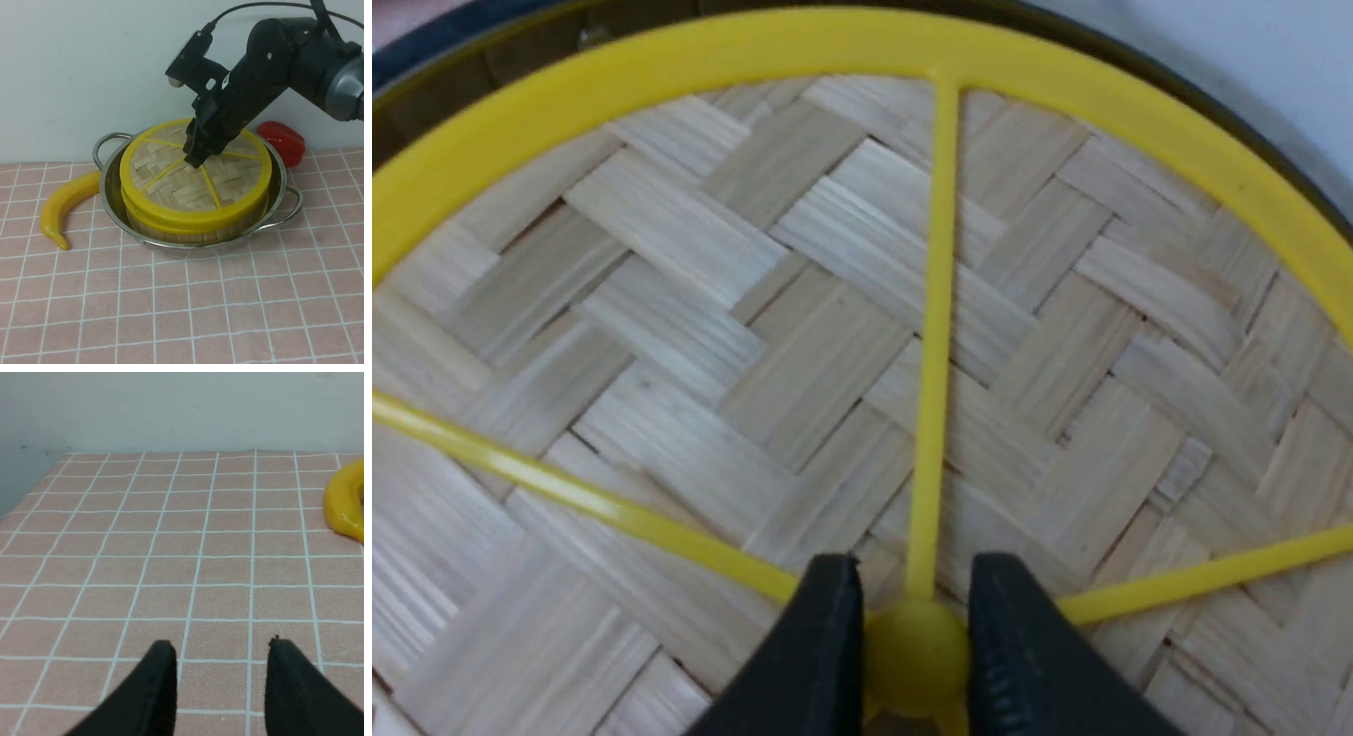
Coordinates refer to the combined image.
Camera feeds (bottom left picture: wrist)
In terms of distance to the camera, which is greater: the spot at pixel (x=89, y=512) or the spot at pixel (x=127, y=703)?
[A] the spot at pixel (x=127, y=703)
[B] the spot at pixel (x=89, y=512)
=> [B] the spot at pixel (x=89, y=512)
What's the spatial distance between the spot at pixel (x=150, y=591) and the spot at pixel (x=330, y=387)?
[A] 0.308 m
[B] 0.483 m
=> [A] 0.308 m
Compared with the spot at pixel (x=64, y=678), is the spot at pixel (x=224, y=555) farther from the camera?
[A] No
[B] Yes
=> [B] Yes
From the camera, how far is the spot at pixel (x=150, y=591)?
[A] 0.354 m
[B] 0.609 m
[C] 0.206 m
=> [A] 0.354 m
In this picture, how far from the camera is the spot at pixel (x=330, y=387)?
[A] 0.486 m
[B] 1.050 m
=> [A] 0.486 m
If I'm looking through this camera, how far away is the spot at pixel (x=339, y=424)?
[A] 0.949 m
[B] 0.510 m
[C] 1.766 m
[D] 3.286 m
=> [B] 0.510 m
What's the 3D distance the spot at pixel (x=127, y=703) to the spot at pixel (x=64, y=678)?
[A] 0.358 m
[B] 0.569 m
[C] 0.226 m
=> [C] 0.226 m
